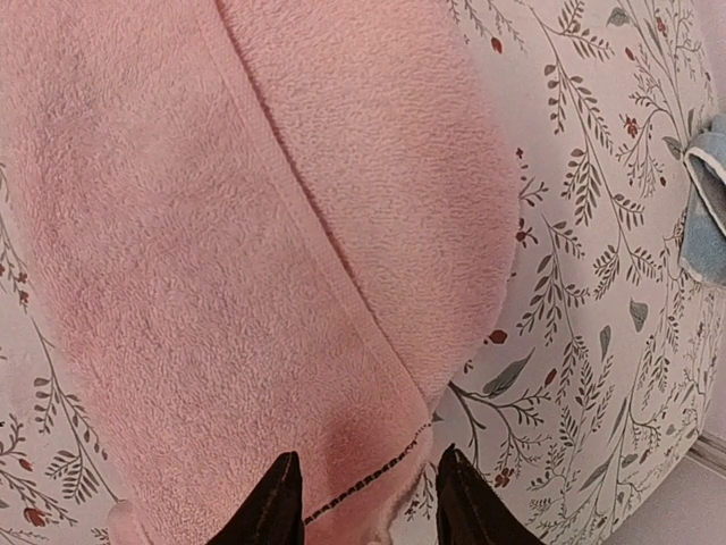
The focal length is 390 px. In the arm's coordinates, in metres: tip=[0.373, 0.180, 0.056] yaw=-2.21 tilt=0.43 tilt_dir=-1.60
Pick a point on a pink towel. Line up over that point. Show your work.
Pink towel: pixel (266, 190)
Spot straight below the gripper: (333, 408)
Offset right in the image ≈ -0.014 m
Offset up in the image ≈ 0.072 m
Image right, in the arm's axes = (cos(yaw), sin(yaw)) = (cos(-2.21), sin(-2.21)) = (-0.597, -0.803)
Image up, in the arm's axes = (-sin(yaw), cos(yaw)) = (0.803, -0.597)
Move = offset right × image right + offset up × image up = -0.014 × (-0.597, -0.803) + 0.072 × (0.803, -0.597) = (0.066, -0.032) m
Target = tip + move = (0.373, 0.180) + (0.066, -0.032) = (0.439, 0.148) m
Distance to move = √(0.066² + (-0.032)²) = 0.073 m
Lined up already (within 0.02 m)? 0.073 ≥ 0.02, so no
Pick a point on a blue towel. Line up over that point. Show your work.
Blue towel: pixel (701, 258)
Spot straight below the gripper: (333, 408)
Offset right in the image ≈ 0.288 m
Offset up in the image ≈ 0.028 m
Image right, in the arm's axes = (cos(yaw), sin(yaw)) = (cos(-2.21), sin(-2.21)) = (-0.597, -0.803)
Image up, in the arm's axes = (-sin(yaw), cos(yaw)) = (0.803, -0.597)
Move = offset right × image right + offset up × image up = 0.288 × (-0.597, -0.803) + 0.028 × (0.803, -0.597) = (-0.149, -0.248) m
Target = tip + move = (0.373, 0.180) + (-0.149, -0.248) = (0.224, -0.068) m
Distance to move = √((-0.149)² + (-0.248)²) = 0.289 m
Lined up already (within 0.02 m)? 0.289 ≥ 0.02, so no
